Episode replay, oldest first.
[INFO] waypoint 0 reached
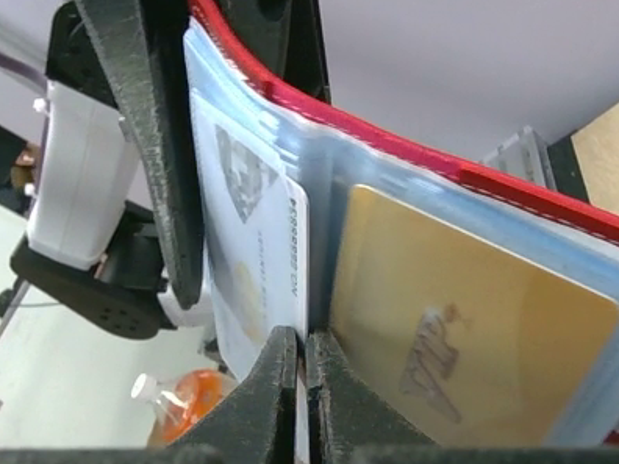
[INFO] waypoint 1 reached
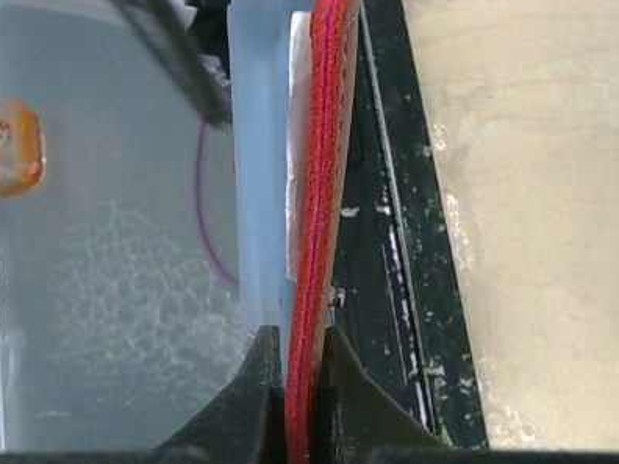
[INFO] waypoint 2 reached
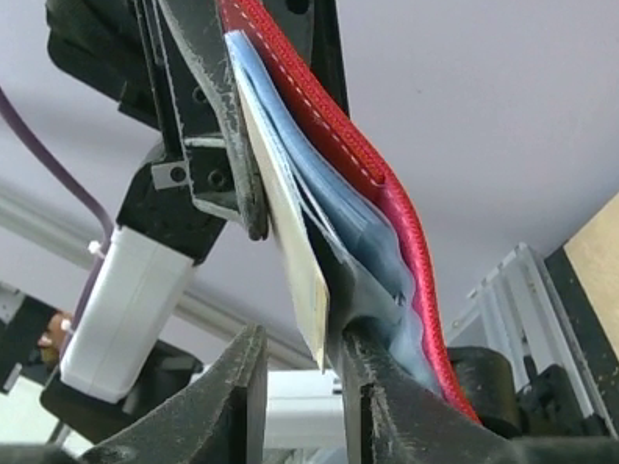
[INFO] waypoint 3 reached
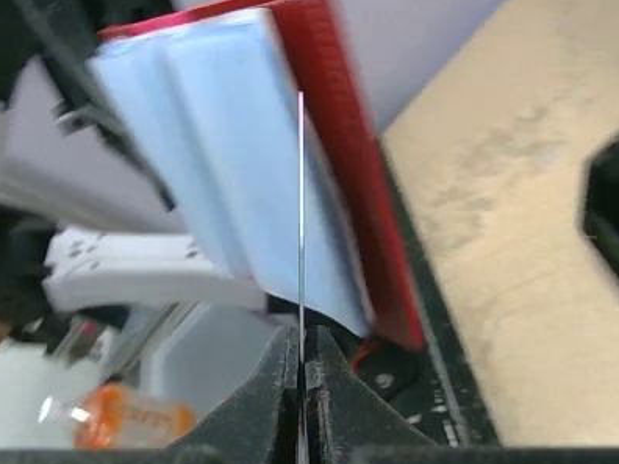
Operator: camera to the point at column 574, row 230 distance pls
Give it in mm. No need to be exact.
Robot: 498 millimeters
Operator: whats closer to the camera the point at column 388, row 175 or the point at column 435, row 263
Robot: the point at column 435, row 263
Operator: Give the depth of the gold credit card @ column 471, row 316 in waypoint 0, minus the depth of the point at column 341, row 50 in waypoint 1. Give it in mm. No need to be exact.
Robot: 35 millimeters
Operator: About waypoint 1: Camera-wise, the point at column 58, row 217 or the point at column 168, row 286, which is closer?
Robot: the point at column 168, row 286
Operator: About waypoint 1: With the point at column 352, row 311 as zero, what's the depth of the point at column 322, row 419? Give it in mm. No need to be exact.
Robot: -370 millimeters
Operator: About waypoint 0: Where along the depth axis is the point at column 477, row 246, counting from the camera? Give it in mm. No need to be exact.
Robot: 113 millimeters
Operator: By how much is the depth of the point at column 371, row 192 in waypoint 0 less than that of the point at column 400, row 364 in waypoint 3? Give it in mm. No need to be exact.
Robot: 457 millimeters
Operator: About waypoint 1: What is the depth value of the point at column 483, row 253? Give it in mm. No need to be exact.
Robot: 412 millimeters
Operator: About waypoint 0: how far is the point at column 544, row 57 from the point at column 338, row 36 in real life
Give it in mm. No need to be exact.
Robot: 211 millimeters
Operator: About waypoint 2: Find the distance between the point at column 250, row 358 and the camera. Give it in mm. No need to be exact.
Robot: 115 millimeters
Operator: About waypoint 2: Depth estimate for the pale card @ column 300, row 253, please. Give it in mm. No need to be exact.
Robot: 150 millimeters
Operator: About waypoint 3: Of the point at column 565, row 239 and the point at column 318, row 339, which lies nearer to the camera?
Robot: the point at column 318, row 339
